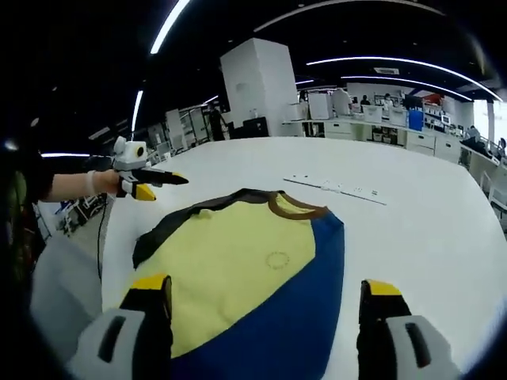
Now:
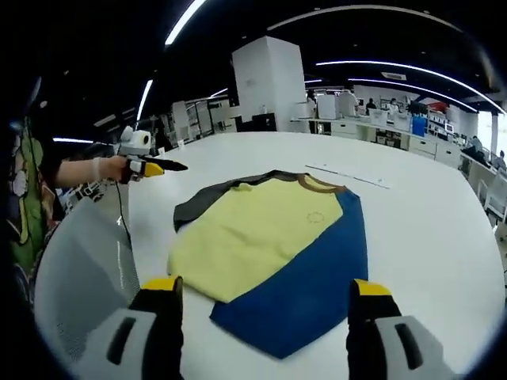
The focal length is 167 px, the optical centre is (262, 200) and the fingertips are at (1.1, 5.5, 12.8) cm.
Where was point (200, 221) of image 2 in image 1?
[152, 260]
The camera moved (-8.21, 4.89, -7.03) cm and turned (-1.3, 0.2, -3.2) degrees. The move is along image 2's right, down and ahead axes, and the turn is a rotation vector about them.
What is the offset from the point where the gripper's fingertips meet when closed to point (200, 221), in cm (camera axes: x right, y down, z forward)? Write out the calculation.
In image 1: (152, 260)
Lens distortion: too large to triangulate
Estimated depth ≈ 30.8 cm
Right of the camera ≈ -12.1 cm
Down from the camera ≈ 4.0 cm
Offset = (right, down, depth) − fingertips = (-12.1, 4.0, 30.8) − (1.1, 5.5, 12.8) = (-13.2, -1.5, 18.0) cm
Between the fingers? no
